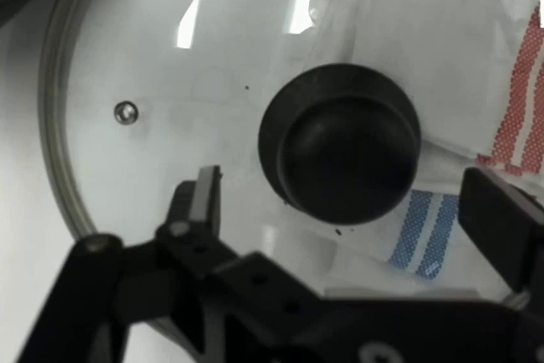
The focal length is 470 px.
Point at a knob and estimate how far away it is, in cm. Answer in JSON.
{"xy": [349, 157], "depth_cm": 16.0}
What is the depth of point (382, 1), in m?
0.187
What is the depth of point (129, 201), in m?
0.220
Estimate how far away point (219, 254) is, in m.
0.108
